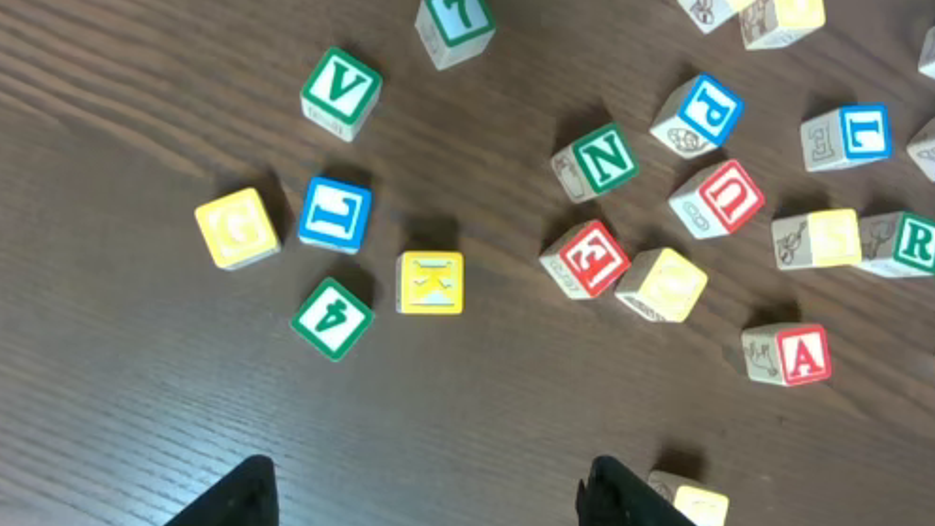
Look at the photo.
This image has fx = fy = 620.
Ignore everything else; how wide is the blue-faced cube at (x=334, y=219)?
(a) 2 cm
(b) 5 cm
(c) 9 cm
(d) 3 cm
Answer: (d) 3 cm
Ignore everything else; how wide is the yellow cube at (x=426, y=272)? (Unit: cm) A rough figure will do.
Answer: 3 cm.
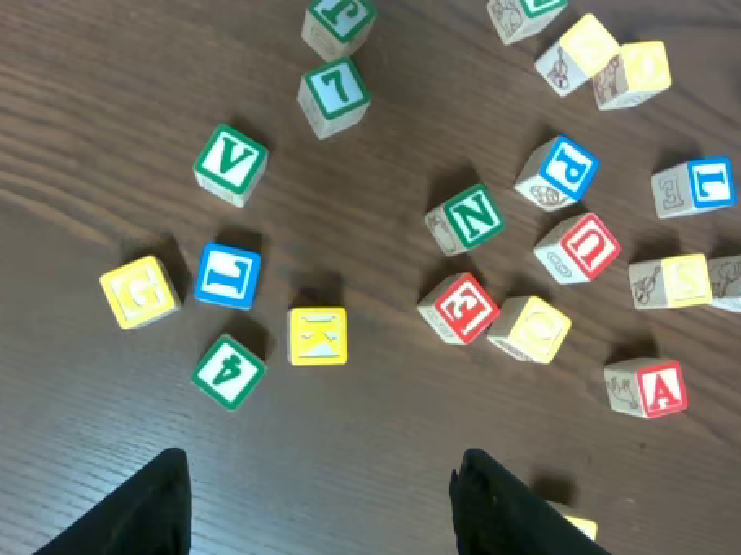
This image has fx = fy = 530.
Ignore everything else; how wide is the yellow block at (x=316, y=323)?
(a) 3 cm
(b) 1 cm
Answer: (a) 3 cm
